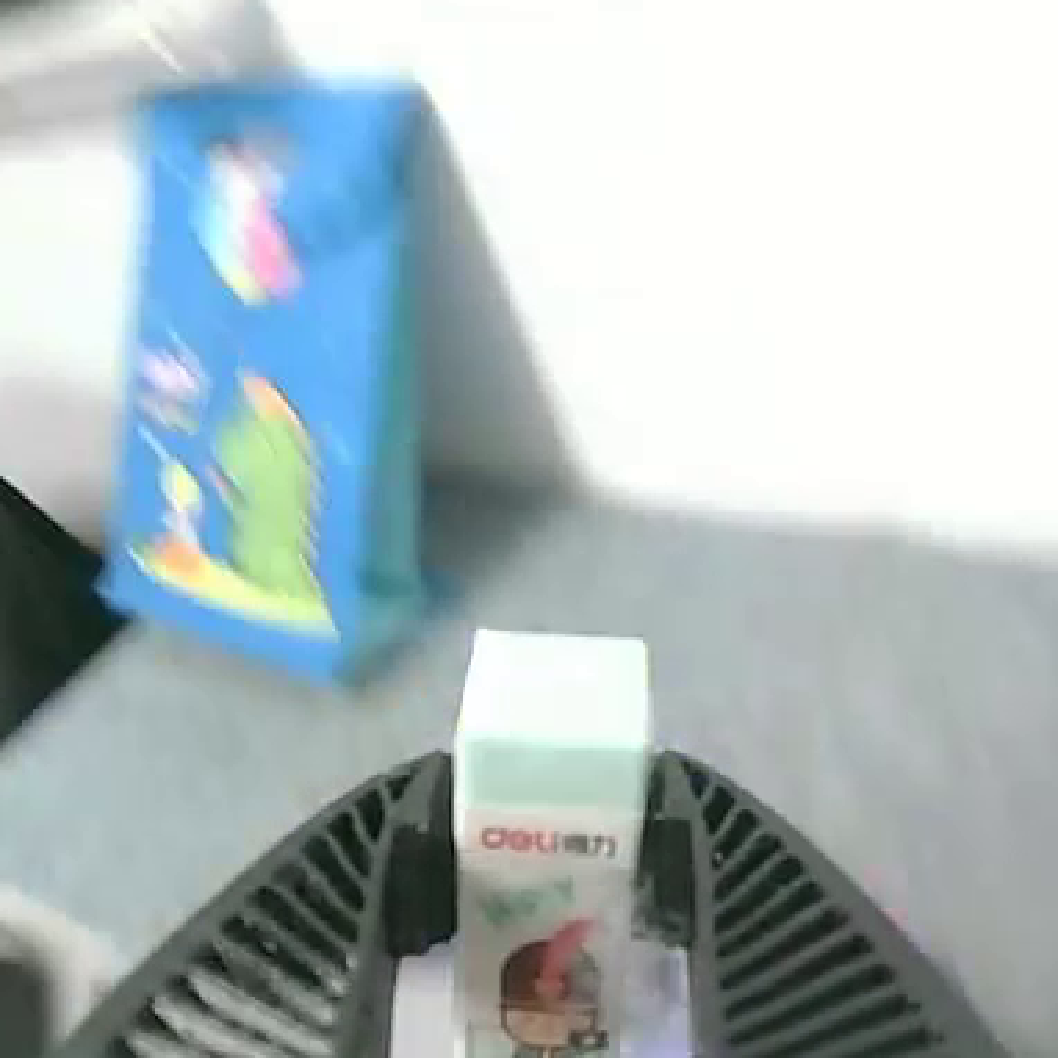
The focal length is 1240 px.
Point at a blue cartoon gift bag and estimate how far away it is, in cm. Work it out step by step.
Position in the image: (270, 472)
Edges: (263, 84), (263, 655)
Size in pixels = 655 - 84 = 571 px
Physical size ≈ 27.2 cm
Depth = focal length · physical size / size in pixels = 1240 · 27.2 / 571 = 59.1 cm
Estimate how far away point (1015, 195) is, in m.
0.436
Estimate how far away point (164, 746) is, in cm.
60.7
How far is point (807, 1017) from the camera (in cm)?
9.0
